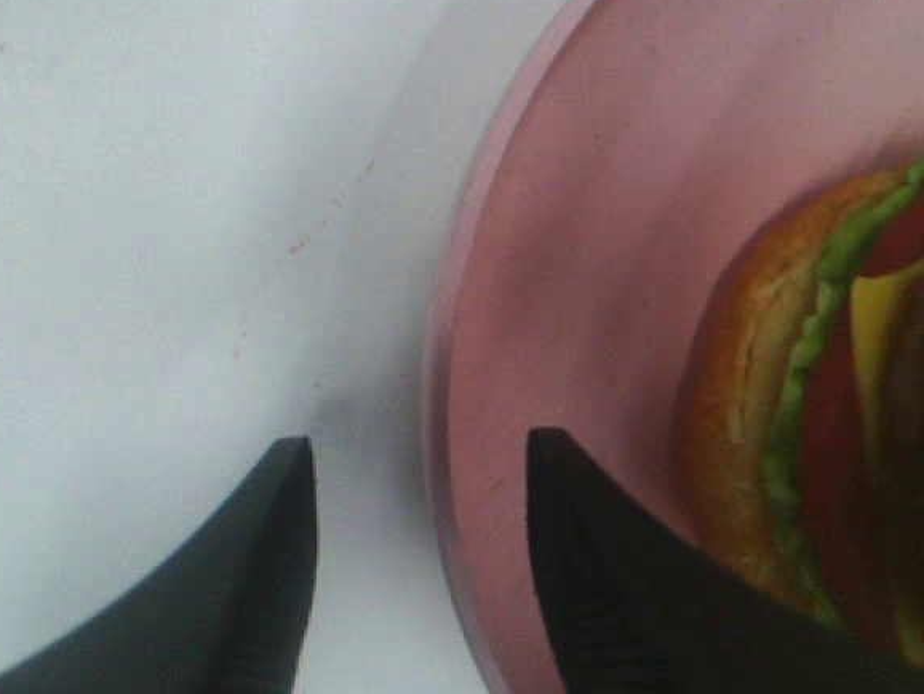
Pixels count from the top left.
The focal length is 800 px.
Is the pointing axis of your fingers within 1in of the burger? (Y/N)
Answer:
N.
How far is the pink plate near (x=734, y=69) laterally from where the fingertips are?
Answer:
2.5in to the right.
How much reach is still needed along the approach axis to get level with the burger?
Answer:
~0.5in.
